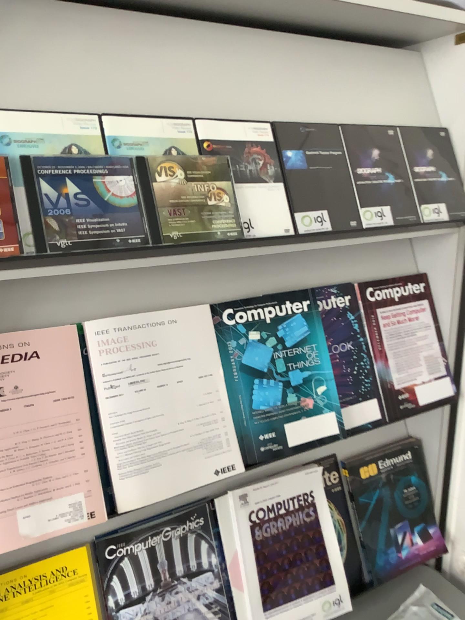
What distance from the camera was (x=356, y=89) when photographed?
3.09 ft

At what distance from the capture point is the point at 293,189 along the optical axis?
0.81m

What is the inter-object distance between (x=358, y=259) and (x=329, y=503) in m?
0.51

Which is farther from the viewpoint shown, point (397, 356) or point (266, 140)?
point (397, 356)

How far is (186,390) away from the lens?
0.80 meters

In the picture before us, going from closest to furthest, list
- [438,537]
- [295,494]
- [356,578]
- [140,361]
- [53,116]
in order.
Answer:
[53,116] → [140,361] → [295,494] → [356,578] → [438,537]

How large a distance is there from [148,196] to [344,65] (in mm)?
498

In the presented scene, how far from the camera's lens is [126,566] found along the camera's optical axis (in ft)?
2.81

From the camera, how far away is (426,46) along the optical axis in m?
1.01

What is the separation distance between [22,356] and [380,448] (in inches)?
31.5

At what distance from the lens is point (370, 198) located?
878mm

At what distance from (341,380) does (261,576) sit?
39cm

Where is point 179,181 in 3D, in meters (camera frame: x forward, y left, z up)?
(0.71, 0.07, 0.17)

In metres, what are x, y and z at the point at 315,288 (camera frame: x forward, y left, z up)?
(0.98, -0.16, 0.03)

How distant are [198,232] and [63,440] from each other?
34cm

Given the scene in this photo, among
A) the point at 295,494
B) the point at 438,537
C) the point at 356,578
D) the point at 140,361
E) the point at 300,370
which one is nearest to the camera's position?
the point at 140,361

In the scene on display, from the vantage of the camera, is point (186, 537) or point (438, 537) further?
point (438, 537)

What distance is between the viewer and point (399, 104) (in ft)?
3.25

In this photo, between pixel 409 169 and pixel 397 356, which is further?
pixel 397 356

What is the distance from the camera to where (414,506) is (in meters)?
1.14

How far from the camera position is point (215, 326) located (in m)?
0.87

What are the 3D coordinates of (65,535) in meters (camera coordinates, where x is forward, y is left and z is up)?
(0.83, 0.27, -0.38)

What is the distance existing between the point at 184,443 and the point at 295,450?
0.22 m
